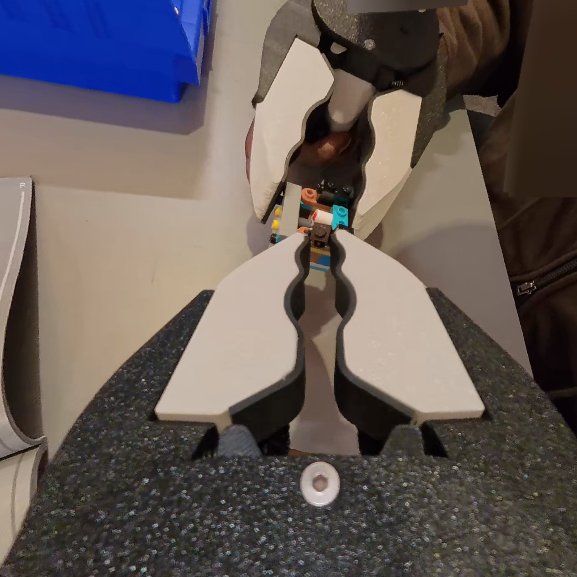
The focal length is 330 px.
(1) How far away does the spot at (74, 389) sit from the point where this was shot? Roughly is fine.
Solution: 20cm
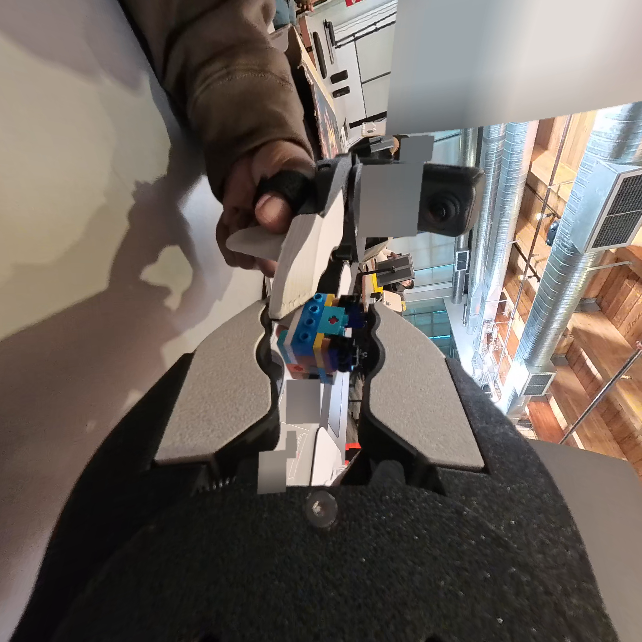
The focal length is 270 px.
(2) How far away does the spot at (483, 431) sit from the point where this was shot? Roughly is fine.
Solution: 7cm
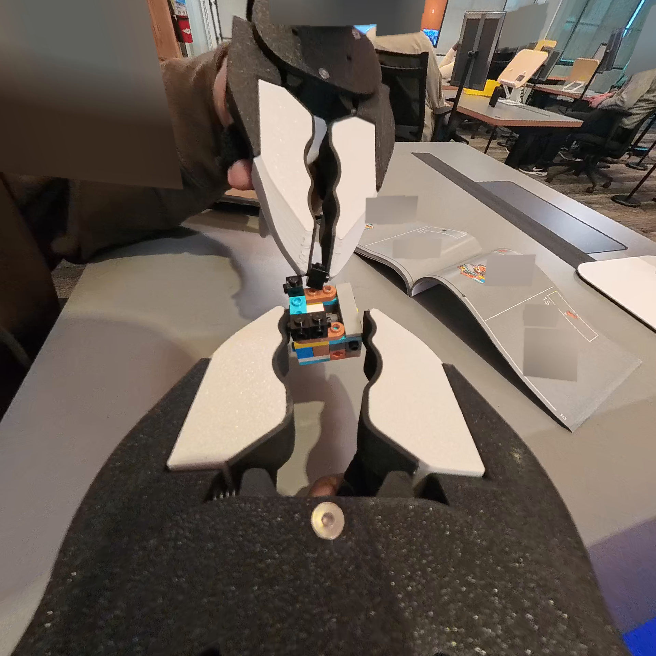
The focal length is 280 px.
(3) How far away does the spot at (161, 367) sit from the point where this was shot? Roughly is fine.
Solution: 21cm
